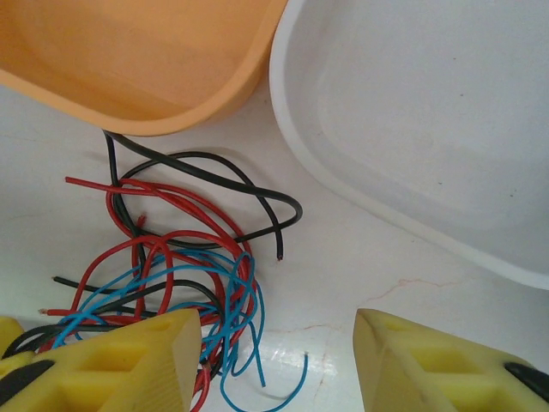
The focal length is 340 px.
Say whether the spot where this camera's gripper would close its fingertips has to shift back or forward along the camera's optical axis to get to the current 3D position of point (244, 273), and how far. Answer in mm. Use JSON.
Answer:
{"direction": "forward", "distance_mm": 93}

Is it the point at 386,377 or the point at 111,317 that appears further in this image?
the point at 111,317

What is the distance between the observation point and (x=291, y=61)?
128 millimetres

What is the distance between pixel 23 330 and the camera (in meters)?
0.202

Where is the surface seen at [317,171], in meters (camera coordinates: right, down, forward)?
(0.016, -0.013, 0.124)

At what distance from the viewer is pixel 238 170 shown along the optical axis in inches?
7.40

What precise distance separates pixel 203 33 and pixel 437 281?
7.39 inches

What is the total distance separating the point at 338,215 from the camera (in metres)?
0.188

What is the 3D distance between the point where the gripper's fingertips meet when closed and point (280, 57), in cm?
9.0

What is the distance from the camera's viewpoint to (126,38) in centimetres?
18.4

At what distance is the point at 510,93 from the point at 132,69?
0.665 ft

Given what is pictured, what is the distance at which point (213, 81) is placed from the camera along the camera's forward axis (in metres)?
0.183

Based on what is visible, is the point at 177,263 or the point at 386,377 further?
the point at 177,263

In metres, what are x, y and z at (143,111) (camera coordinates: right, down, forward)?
(-0.068, -0.050, 0.176)

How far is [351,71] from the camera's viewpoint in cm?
17.7

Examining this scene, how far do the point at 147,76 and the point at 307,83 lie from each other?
89mm

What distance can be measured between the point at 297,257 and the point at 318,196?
37 mm

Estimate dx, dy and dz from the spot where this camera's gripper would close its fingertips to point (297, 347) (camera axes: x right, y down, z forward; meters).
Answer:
(0.013, 0.049, 0.104)

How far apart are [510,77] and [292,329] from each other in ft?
0.588

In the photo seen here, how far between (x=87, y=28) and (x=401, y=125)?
0.181 m

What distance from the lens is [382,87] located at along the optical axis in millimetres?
177

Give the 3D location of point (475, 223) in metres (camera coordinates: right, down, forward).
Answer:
(0.109, 0.009, 0.180)

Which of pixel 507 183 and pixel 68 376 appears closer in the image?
pixel 68 376

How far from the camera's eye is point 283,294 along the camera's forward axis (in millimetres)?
195

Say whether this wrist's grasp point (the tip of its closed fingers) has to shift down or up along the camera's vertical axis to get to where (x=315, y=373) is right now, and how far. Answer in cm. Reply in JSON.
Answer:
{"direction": "down", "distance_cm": 6.6}
